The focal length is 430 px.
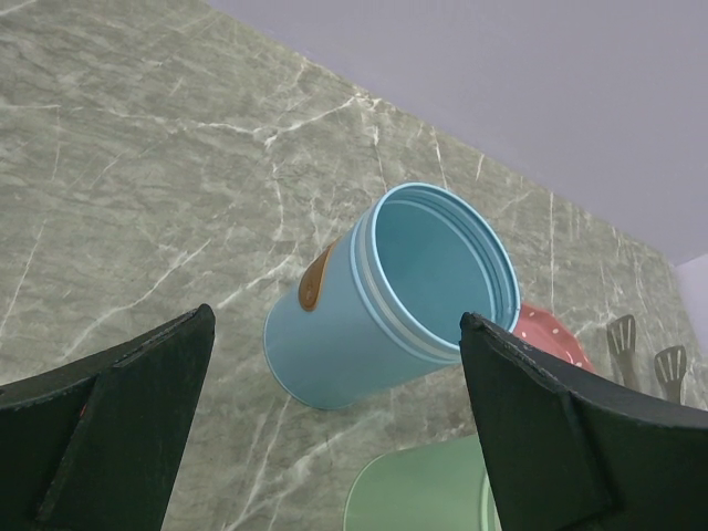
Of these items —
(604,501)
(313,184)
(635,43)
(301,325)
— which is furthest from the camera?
(635,43)

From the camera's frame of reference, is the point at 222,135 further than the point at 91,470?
Yes

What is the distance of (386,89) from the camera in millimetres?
551

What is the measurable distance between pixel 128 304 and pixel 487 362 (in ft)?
0.842

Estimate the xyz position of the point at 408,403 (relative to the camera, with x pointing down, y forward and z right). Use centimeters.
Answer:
(11.7, 37.5, 4.9)

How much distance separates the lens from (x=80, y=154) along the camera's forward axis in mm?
320

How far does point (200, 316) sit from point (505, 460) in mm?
98

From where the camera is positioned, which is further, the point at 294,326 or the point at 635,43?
the point at 635,43

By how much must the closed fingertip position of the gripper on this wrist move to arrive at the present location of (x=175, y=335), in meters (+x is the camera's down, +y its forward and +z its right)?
(0.001, -0.031, -0.043)

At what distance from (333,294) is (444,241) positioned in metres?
0.095

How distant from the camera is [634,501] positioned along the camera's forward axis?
0.198 ft

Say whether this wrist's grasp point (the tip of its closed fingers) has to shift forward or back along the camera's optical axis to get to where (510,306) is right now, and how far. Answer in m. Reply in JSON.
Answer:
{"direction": "forward", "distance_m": 0.109}

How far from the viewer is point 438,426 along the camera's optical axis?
0.381 metres

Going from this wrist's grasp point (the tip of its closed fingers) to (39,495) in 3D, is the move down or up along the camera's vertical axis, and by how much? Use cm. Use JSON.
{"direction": "down", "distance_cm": 1.9}

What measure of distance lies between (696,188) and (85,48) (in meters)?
0.835

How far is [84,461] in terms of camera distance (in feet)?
0.260

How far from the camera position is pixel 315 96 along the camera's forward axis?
0.490m

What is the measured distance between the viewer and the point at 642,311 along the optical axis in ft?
2.213

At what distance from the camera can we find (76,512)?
0.258 feet

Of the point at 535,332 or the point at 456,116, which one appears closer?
the point at 535,332

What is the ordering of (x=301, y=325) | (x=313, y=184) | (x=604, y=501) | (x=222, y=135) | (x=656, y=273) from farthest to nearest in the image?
(x=656, y=273) > (x=313, y=184) > (x=222, y=135) > (x=301, y=325) > (x=604, y=501)

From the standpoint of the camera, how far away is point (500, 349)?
10.9 cm

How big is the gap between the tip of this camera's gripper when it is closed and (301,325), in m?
0.134

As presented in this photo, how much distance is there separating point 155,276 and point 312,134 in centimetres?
23.2

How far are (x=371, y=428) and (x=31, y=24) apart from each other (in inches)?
16.70

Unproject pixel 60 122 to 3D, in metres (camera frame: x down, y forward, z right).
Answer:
(-0.110, 0.323, -0.220)

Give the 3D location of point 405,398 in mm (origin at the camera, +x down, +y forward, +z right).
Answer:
(113, 375, 46)
